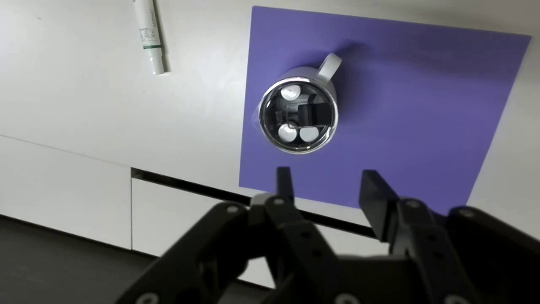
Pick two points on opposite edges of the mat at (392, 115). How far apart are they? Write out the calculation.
Real size ≈ 32.8 cm
Opposite edges: (245, 100), (496, 127)
Size in pixels = √((496 - 245)² + (127 - 100)²) = 252 px
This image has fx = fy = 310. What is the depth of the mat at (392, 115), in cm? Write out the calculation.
Depth = focal length × real size / size in pixels = 310 × 32.8 / 252 = 40.3 cm
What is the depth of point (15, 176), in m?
0.568
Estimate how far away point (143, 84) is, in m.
0.456
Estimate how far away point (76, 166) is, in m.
0.535
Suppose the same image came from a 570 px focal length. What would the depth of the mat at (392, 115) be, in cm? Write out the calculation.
Depth = focal length × real size / size in pixels = 570 × 32.8 / 252 = 74.2 cm
